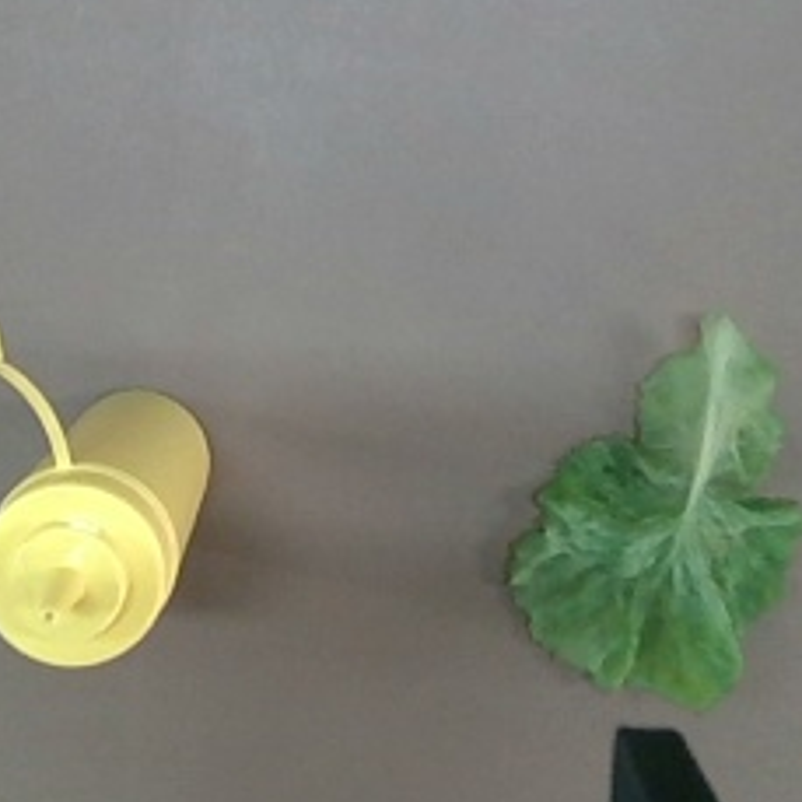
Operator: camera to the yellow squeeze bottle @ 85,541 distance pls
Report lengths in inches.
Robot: 16.7 inches
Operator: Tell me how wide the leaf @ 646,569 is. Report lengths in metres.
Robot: 0.107 metres
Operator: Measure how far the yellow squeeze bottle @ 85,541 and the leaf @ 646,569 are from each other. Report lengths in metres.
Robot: 0.269 metres
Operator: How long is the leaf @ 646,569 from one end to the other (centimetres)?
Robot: 15.3 centimetres
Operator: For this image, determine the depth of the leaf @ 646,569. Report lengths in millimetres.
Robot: 582 millimetres
